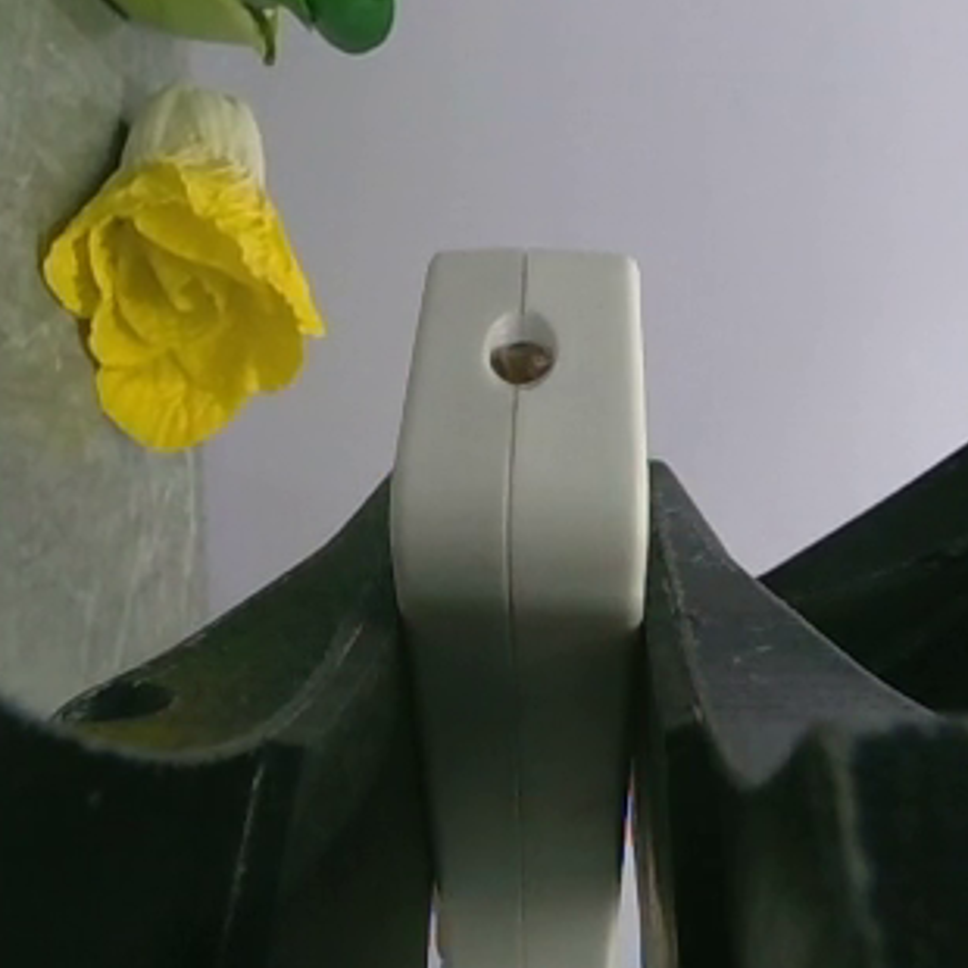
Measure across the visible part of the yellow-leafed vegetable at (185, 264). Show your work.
True span ≈ 10.5 cm
Opposite edges: (76, 314), (278, 223)
Apparent span = √((278 - 76)² + (314 - 223)²) = 222 px
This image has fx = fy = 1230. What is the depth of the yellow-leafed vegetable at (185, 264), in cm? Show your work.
Distance = focal length · true span / apparent span = 1230 · 10.5 / 222 = 58.2 cm
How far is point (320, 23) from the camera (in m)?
0.658
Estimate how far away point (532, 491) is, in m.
0.096
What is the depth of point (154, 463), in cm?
69.8
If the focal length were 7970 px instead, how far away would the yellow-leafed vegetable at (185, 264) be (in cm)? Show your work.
Distance = focal length · true span / apparent span = 7970 · 10.5 / 222 = 377.0 cm
